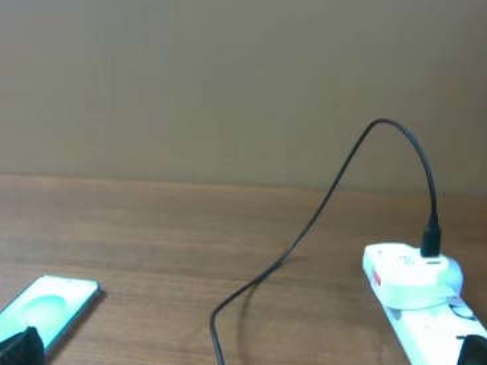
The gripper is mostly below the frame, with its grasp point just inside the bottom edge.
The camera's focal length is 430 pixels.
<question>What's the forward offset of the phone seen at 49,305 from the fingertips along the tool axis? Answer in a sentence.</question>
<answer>The axial distance from the jaws to the phone seen at 49,305 is 234 millimetres.</answer>
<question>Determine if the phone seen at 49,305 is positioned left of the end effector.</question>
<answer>Yes</answer>
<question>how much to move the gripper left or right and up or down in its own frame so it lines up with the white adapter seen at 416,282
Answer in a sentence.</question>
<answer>Aligning the claw with the white adapter seen at 416,282 in the gripper's frame takes 131 millimetres right and 134 millimetres down.</answer>
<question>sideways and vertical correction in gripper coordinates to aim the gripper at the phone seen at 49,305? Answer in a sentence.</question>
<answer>To center the phone seen at 49,305 on the tool axis, the gripper moves 181 millimetres left and 177 millimetres down.</answer>
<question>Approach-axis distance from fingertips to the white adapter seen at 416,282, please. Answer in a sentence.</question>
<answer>Moving straight along its axis, the tool tip reaches the level of the white adapter seen at 416,282 after 214 millimetres.</answer>
